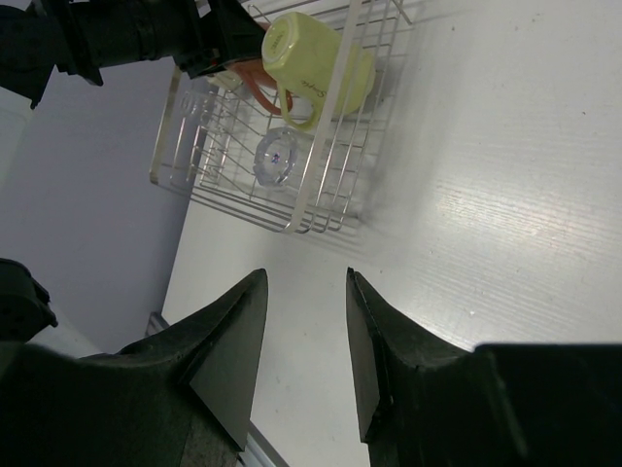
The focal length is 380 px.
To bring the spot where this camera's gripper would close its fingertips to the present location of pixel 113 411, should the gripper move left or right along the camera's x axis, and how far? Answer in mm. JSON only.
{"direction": "left", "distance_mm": 21}

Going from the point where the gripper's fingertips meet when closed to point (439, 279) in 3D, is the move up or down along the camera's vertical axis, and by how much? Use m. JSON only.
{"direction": "down", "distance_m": 0.029}

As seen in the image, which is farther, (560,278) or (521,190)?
(521,190)

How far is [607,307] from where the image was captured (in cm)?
27.6

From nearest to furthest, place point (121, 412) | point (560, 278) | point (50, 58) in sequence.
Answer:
point (121, 412)
point (560, 278)
point (50, 58)

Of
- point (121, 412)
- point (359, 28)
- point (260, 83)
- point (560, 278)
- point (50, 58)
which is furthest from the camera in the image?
point (359, 28)

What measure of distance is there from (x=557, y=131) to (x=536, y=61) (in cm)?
7.0

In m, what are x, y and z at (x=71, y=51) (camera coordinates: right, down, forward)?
(-0.216, -0.158, 0.330)

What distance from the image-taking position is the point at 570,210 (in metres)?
0.30

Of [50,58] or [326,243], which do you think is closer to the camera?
[50,58]

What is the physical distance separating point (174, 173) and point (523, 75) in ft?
2.15

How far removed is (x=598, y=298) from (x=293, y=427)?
376 millimetres

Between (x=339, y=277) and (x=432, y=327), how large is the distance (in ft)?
0.43

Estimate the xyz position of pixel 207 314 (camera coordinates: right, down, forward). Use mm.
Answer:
(-29, 21, 98)

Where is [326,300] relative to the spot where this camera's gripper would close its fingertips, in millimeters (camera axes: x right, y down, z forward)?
(15, 67, 327)

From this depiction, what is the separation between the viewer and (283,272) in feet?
1.78

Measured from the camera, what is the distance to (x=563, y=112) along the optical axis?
31.5 cm

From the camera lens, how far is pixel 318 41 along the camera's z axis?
0.38m

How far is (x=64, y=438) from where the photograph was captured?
0.04 m

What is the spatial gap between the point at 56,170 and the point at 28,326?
37.3 centimetres

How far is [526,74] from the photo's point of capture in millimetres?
340

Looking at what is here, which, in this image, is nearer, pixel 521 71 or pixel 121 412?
pixel 121 412

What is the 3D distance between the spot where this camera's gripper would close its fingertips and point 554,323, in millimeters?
250

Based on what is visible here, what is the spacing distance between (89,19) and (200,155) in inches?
17.04

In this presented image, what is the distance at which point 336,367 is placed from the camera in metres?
0.45

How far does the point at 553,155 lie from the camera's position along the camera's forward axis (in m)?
0.32

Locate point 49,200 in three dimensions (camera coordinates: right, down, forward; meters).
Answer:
(-0.469, -0.053, 0.658)
